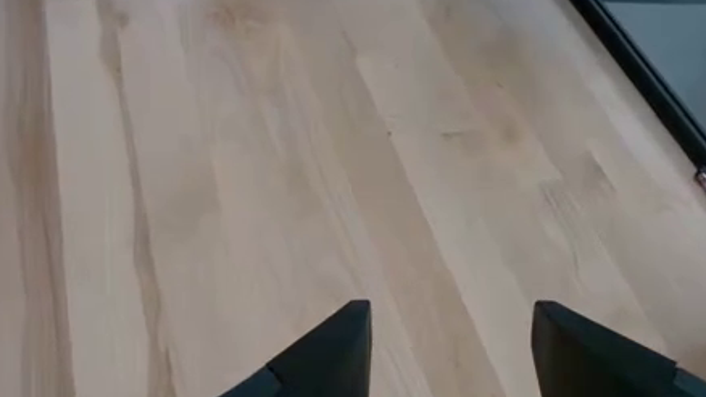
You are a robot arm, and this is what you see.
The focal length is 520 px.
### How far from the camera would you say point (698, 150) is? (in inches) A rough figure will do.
Approx. 19 inches

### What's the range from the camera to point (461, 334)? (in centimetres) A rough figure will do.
Approx. 34 centimetres

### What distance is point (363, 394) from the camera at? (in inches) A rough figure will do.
Approx. 4 inches

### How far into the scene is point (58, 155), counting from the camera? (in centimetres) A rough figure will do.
Approx. 37 centimetres

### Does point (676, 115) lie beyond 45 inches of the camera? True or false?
False

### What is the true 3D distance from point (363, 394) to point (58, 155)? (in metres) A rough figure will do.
Approx. 0.34 metres

